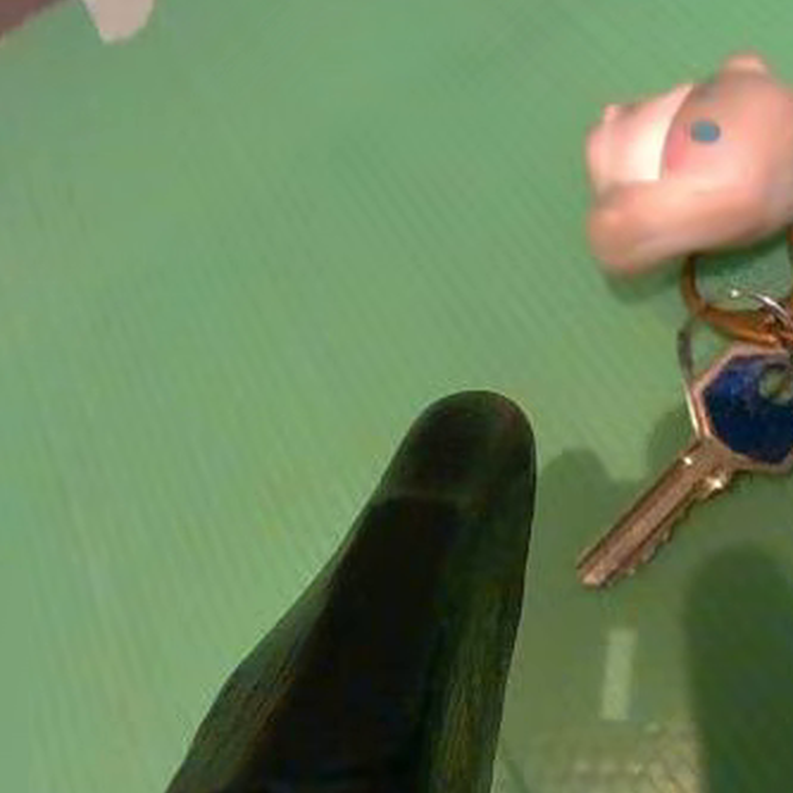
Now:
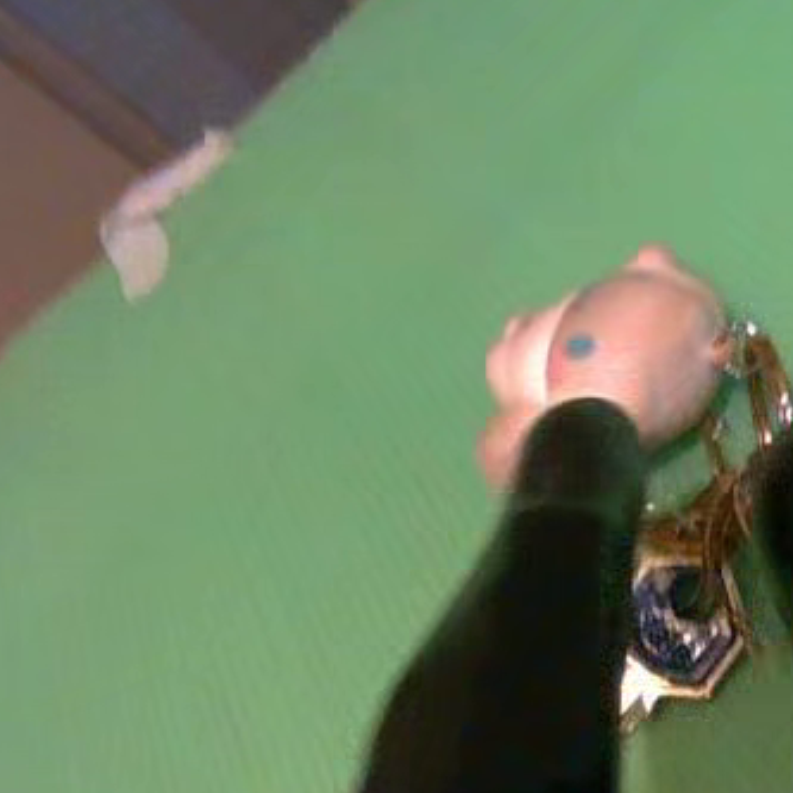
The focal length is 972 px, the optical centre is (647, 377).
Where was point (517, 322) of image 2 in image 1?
[619, 107]
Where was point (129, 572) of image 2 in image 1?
[128, 319]
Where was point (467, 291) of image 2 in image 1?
[519, 76]
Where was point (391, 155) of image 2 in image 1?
out of view
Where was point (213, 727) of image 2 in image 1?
[236, 473]
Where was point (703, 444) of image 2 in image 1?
[787, 248]
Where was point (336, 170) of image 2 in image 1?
out of view
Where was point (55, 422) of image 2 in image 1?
[22, 161]
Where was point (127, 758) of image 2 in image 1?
[138, 496]
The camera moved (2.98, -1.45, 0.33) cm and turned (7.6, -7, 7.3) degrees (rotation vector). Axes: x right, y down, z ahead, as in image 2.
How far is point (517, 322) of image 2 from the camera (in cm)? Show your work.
In image 1: (619, 107)
Lens distortion: small
Corrected for the turn = (619, 107) rotated by (-7.6, 7, -7.3) degrees = (712, 239)
Disparity in x = 712 − 517 = 195 px
Pixels from centre = 712 − 647 = 65 px
Depth = (focal length × move right − pixels from centre × move ahead) ÷ disparity = (972 × 2.98 − 65 × 0.33) ÷ 195 = (2896.56 − 21.45) ÷ 195 = 2875.11 ÷ 195 = 14.7 cm
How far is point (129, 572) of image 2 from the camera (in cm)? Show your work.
In image 1: (128, 319)
Lens distortion: small
Corrected for the turn = (128, 319) rotated by (-7.6, 7, -7.3) degrees = (275, 503)
Disparity in x = 275 − 129 = 146 px
Pixels from centre = 275 − 647 = -372 px
Depth = (focal length × move right − pixels from centre × move ahead) ÷ disparity = (972 × 2.98 − (-372) × 0.33) ÷ 146 = (2896.56 − (-122.76)) ÷ 146 = 3019.32 ÷ 146 = 20.7 cm
